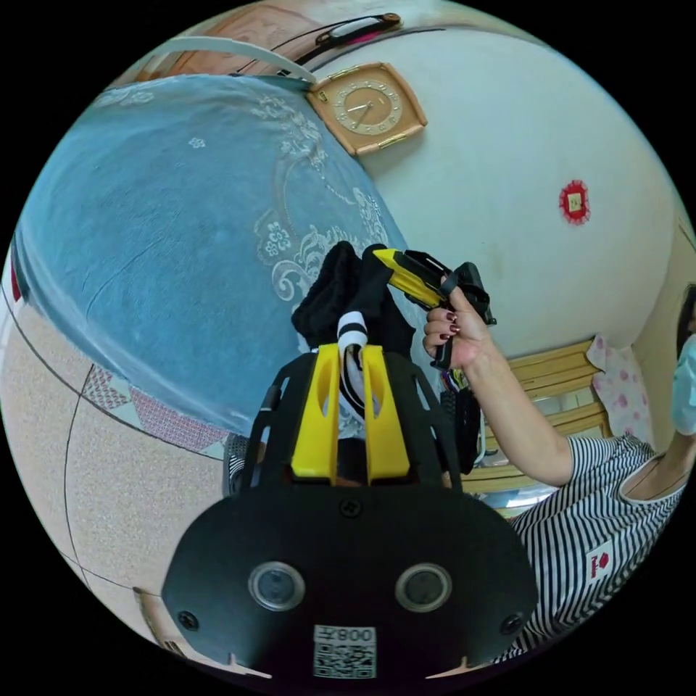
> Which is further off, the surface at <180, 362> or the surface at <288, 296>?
surface at <288, 296>
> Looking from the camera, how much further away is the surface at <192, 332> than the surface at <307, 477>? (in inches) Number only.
3.3
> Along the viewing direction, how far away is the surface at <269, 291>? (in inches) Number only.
8.9
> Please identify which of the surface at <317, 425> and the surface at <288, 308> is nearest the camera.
surface at <317, 425>
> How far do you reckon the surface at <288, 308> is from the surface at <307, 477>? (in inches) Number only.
8.8
